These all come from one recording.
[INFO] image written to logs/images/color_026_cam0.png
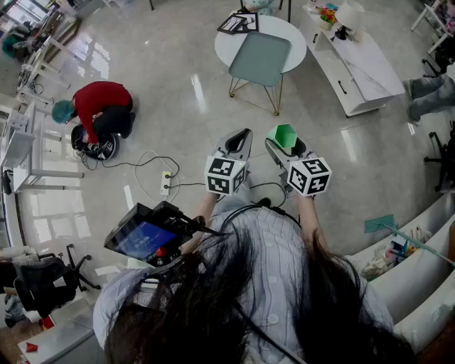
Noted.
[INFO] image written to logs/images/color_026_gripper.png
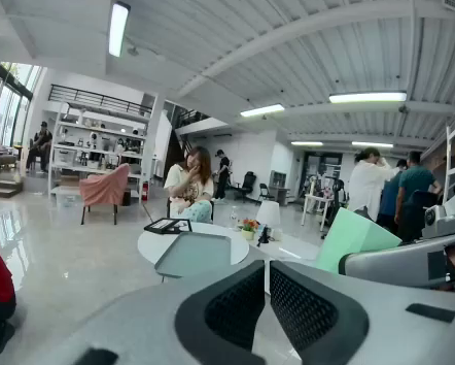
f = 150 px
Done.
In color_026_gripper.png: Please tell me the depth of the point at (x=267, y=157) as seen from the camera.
About 5.17m.
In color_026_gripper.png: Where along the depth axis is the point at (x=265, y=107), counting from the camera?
About 3.12m.
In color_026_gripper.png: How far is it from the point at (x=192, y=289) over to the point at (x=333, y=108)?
About 3.87m.
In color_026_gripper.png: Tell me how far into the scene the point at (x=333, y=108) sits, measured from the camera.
About 2.71m.
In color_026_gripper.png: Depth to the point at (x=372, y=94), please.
About 1.48m.
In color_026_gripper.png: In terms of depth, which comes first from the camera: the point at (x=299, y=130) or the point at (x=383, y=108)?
The point at (x=383, y=108).
